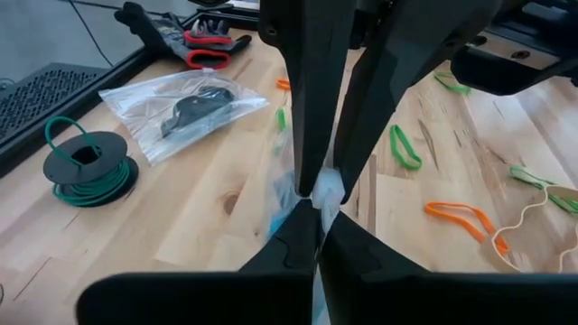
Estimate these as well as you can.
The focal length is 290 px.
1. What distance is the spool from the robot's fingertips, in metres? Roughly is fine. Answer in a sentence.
The separation between the fingertips and the spool measures 0.25 meters.
